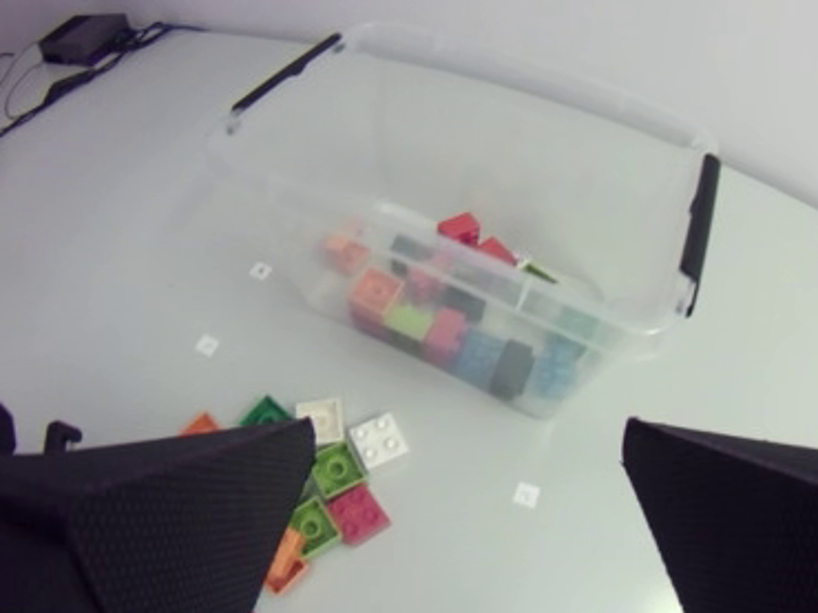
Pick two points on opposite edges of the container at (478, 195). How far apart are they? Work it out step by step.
Real size ≈ 22.6 cm
Edge pixels: (392, 345), (527, 64)
Apparent size = √((527 - 392)² + (345 - 64)²) = 312 px
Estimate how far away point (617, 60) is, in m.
0.531
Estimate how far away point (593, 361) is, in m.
0.257
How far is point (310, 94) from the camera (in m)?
0.320
